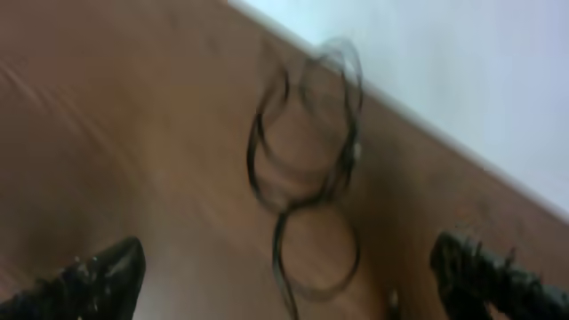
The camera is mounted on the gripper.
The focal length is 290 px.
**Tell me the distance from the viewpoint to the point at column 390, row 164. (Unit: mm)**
The point at column 390, row 164 sits about 479mm away.

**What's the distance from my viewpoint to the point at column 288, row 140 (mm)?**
Depth: 456mm.

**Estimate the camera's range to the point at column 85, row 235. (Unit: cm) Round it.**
The camera is 35cm from the point at column 85, row 235.

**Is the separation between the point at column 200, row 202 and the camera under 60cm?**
yep

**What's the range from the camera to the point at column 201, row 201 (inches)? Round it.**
Somewhere near 16in.

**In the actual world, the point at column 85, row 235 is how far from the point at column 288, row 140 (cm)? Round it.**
Around 30cm, point to point.

